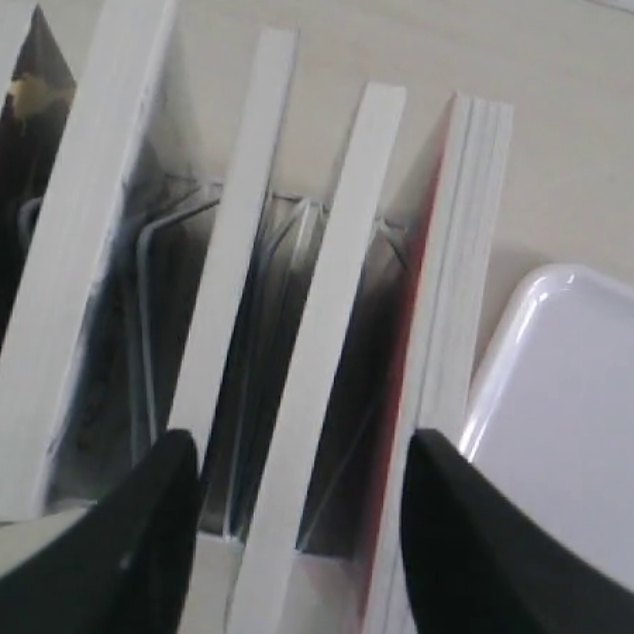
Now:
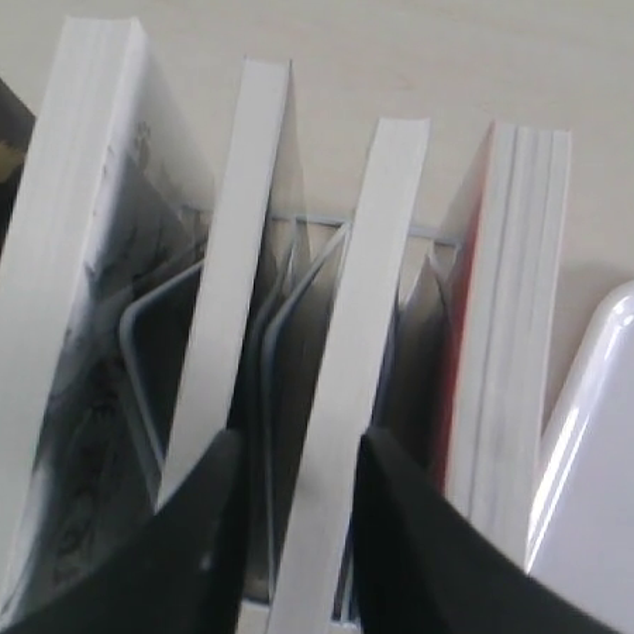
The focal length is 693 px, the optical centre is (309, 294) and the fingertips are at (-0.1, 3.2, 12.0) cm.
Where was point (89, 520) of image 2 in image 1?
[101, 404]
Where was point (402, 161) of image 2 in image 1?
[383, 120]
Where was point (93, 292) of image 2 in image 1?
[124, 207]
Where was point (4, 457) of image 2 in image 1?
[46, 351]
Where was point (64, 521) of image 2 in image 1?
[88, 396]
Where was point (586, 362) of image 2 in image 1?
[505, 334]
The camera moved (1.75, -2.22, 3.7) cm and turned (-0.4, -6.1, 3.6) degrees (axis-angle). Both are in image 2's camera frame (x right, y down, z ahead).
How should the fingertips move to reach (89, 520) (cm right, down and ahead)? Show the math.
Match in image 1: (101, 404)
Lens distortion: small
Without the rotation = (101, 404) rotated by (0.4, 6.1, -3.6) degrees = (186, 407)
Shift in y = 407 - 520 = -113 px
Pixels from centre = 407 - 294 = 113 px
Depth = (focal length × move down - pixels from centre × move ahead) / shift = (693 × (-2.22) - 113 × 3.7) / (-113) = (-1538.46 - 418.1) / (-113) = -1956.56 / (-113) = 17.3 cm
Right of the camera = (x - centre x) × depth / focal length = (89 - 309) × 17.3 / 693 = -5.5 cm
Down from the camera = (y - centre y) × depth / focal length = (520 - 294) × 17.3 / 693 = 5.6 cm
Offset = (right, down, depth) - fingertips = (-5.5, 5.6, 17.3) - (-0.1, 3.2, 12.0) = (-5.4, 2.4, 5.3) cm
Between the fingers? no
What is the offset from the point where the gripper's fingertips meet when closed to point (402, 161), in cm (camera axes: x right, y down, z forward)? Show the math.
Match in image 1: (383, 120)
Lens distortion: small
Without the rotation = (383, 120) rotated by (0.4, 6.1, -3.6) degrees = (447, 105)
Shift in y = 105 - 161 = -56 px
Pixels from centre = 105 - 294 = -189 px
Depth = (focal length × move down - pixels from centre × move ahead) / shift = (693 × (-2.22) - (-189) × 3.7) / (-56) = (-1538.46 - (-699.3)) / (-56) = -839.16 / (-56) = 15.0 cm
Right of the camera = (x - centre x) × depth / focal length = (402 - 309) × 15.0 / 693 = 2.0 cm
Down from the camera = (y - centre y) × depth / focal length = (161 - 294) × 15.0 / 693 = -2.9 cm
Offset = (right, down, depth) - fingertips = (2.0, -2.9, 15.0) - (-0.1, 3.2, 12.0) = (2.1, -6.1, 3.0) cm
Between the fingers? no
